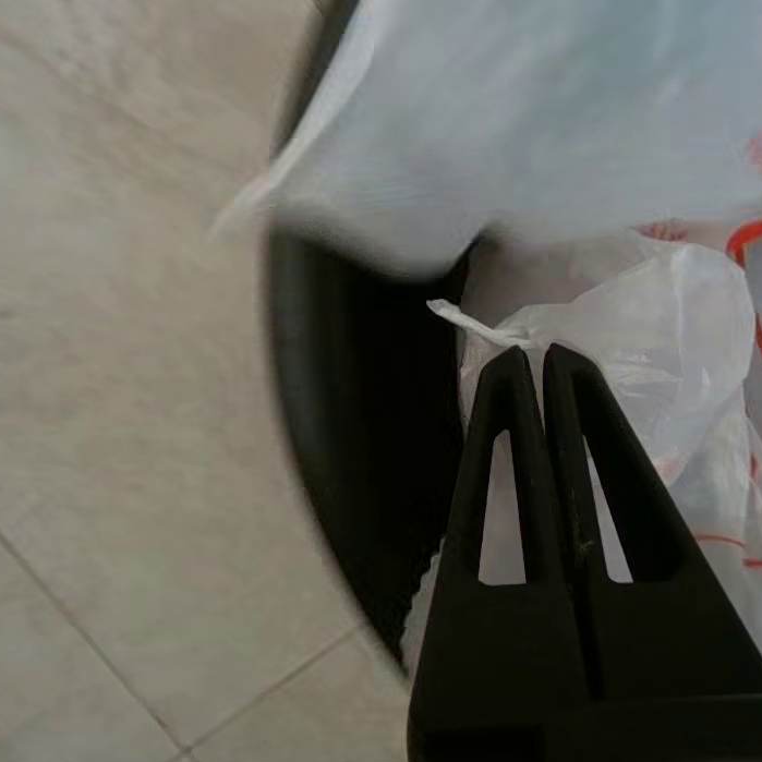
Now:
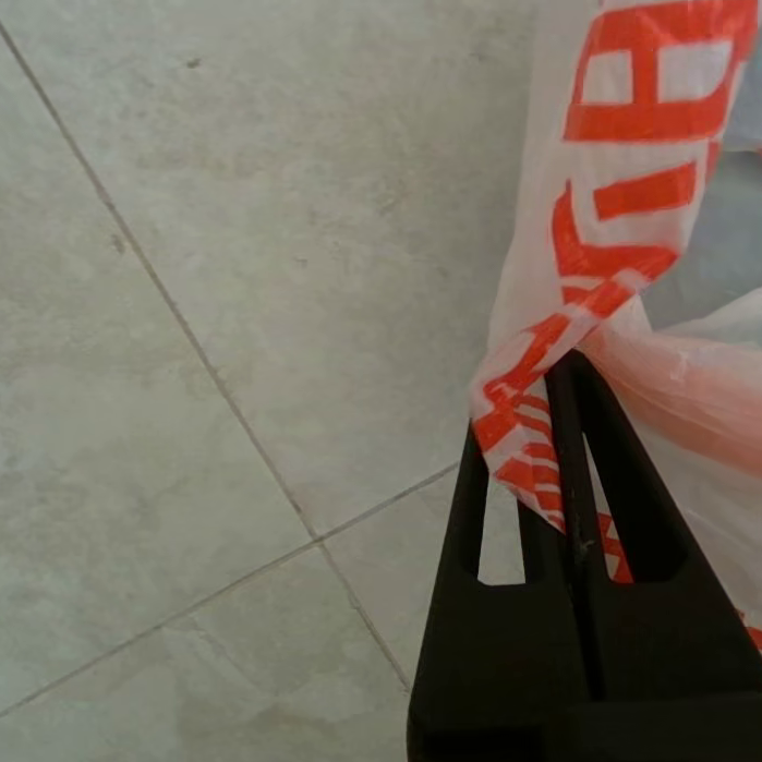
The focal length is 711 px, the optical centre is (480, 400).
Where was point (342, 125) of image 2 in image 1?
[161, 357]
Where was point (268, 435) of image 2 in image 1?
[122, 657]
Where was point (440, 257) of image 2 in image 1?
[274, 467]
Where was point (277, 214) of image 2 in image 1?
[106, 447]
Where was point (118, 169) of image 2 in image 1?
out of view
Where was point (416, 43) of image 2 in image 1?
[224, 274]
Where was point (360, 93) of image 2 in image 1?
[174, 326]
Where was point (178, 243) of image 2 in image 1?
[8, 486]
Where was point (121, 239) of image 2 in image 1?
out of view
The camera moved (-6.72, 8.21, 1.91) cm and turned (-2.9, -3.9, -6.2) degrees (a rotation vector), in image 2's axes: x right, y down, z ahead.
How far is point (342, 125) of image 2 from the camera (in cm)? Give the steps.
Match in image 1: (161, 357)
Lens distortion: small
Without the rotation = (161, 357) rotated by (2.9, 3.9, 6.2) degrees = (224, 292)
Disparity in y = 292 − 125 = 167 px
Pixels from centre = 292 − 400 = -108 px
Depth = (focal length × move down − pixels from centre × move ahead) / disparity = (711 × 8.21 − (-108) × 1.91) / 167 = (5837.31 − (-206.28)) / 167 = 6043.59 / 167 = 36.2 cm
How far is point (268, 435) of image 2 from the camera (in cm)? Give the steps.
Match in image 1: (122, 657)
Lens distortion: small
Without the rotation = (122, 657) rotated by (2.9, 3.9, 6.2) degrees = (163, 574)
Disparity in y = 574 − 435 = 139 px
Pixels from centre = 574 − 400 = 174 px
Depth = (focal length × move down − pixels from centre × move ahead) / disparity = (711 × 8.21 − 174 × 1.91) / 139 = (5837.31 − 332.34) / 139 = 5504.97 / 139 = 39.6 cm
